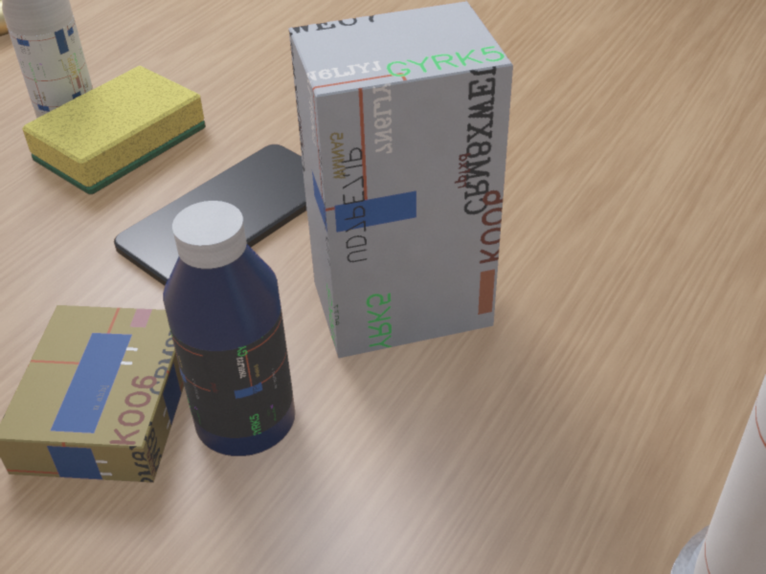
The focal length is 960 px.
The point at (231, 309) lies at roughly 415 mm from the camera.
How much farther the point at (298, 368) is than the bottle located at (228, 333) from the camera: 102 mm.
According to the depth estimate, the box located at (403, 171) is 450 mm from the camera.
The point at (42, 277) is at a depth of 580 mm.
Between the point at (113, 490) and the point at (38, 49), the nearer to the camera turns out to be the point at (113, 490).
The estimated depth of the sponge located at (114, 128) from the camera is 646 mm.
